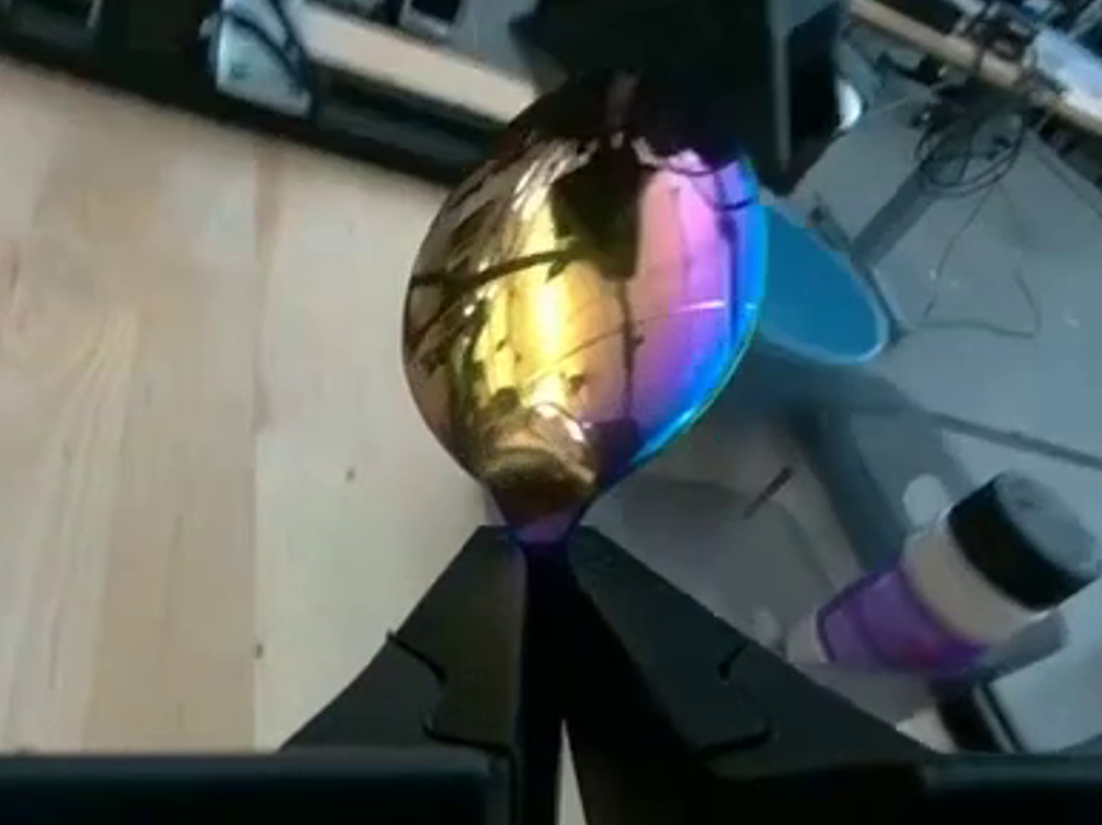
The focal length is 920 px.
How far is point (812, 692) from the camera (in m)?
0.07
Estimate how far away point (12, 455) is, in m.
0.30
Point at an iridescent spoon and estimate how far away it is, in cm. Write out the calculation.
Position in the image: (589, 266)
Edge pixels: (438, 436), (710, 164)
Apparent size = sqrt((710 - 438)^2 + (436 - 164)^2) = 385 px
Real size ≈ 4.5 cm
Distance from the camera = focal length * real size / apparent size = 920 * 4.5 / 385 = 10.8 cm
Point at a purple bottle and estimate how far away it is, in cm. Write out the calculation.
Position in the image: (994, 566)
Edge pixels: (847, 667), (1069, 511)
Apparent size = sqrt((1069 - 847)^2 + (667 - 511)^2) = 271 px
Real size ≈ 9.4 cm
Distance from the camera = focal length * real size / apparent size = 920 * 9.4 / 271 = 31.9 cm
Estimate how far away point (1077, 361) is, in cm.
324.2
